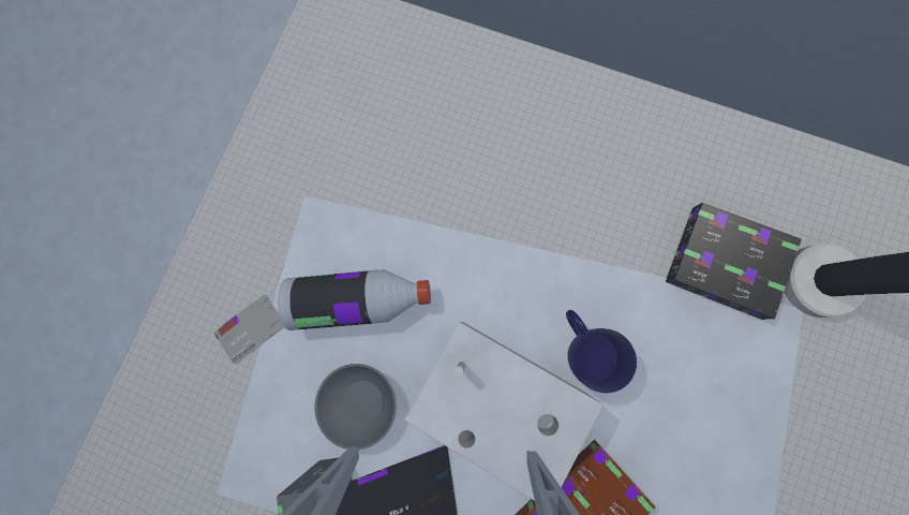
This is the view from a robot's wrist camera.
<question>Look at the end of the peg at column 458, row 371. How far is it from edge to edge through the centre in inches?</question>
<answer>0.3</answer>
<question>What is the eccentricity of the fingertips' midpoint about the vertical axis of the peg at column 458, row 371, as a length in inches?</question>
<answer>0.4</answer>
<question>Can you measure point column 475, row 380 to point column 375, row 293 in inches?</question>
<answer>6.0</answer>
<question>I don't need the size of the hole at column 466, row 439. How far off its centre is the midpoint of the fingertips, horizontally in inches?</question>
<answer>3.1</answer>
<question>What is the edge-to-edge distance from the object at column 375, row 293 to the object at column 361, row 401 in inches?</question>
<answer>1.8</answer>
